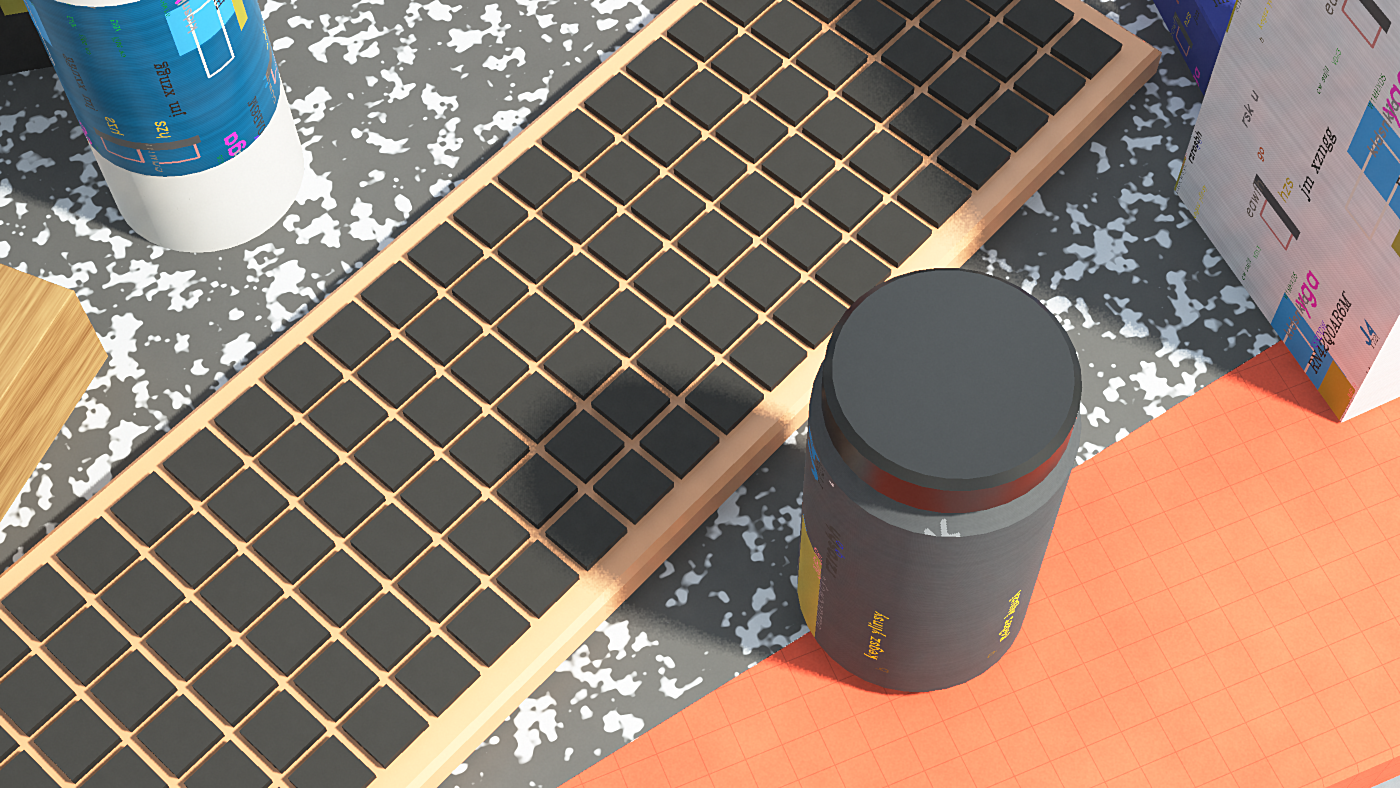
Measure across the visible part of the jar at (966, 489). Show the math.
Real span ≈ 6.1 cm
Edge pixels: (807, 439), (1055, 518)
Span in the image = √((1055 - 807)² + (518 - 439)²) = 260 px
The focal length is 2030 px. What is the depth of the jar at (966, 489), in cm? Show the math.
Depth = focal length · real span / span in the image = 2030 · 6.1 / 260 = 47.6 cm
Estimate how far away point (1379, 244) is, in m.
0.537
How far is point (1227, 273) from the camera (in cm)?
62.0
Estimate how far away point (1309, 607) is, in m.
0.565
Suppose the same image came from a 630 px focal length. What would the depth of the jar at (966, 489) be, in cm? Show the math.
Depth = focal length · real span / span in the image = 630 · 6.1 / 260 = 14.8 cm
